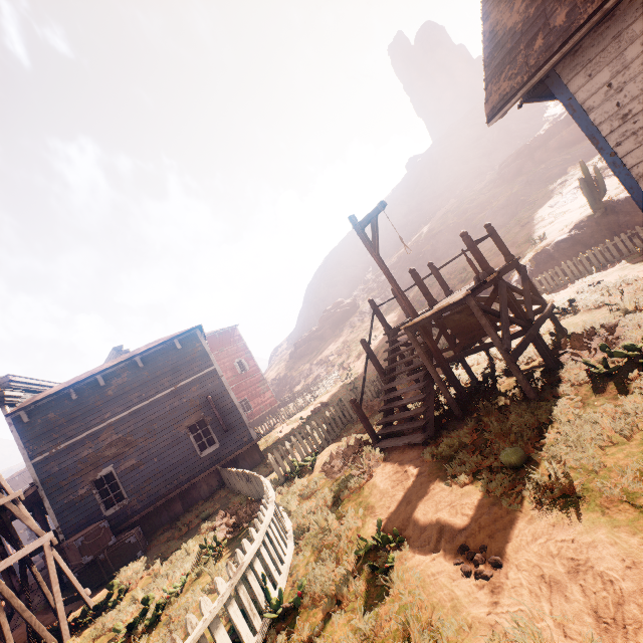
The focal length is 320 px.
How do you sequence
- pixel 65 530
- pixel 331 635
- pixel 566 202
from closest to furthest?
pixel 331 635
pixel 65 530
pixel 566 202

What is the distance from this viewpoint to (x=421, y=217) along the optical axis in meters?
63.6

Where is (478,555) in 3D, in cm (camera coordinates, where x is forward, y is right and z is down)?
(348, 170, 253)

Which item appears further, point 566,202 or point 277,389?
point 277,389

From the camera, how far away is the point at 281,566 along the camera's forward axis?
523 centimetres

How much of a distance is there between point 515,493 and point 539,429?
5.09ft

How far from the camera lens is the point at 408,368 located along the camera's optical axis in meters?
8.29

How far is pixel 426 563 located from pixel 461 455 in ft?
6.42

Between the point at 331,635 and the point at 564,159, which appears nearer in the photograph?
the point at 331,635

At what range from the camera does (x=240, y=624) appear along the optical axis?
4.00m

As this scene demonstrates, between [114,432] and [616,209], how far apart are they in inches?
993

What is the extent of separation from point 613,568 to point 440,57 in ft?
305

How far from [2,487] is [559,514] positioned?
1245cm

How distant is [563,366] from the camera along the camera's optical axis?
6812mm

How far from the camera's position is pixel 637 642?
7.18 feet

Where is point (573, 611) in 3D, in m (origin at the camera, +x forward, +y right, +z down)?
(2.55, 2.00, 2.30)

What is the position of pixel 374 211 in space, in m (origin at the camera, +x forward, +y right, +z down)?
(7.84, 1.29, -2.68)

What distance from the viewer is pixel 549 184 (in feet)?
104

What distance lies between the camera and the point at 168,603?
655 centimetres

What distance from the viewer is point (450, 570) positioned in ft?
11.7

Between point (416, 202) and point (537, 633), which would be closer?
point (537, 633)

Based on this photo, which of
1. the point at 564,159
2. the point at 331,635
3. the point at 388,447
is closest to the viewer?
the point at 331,635

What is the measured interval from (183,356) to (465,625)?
14.8 metres
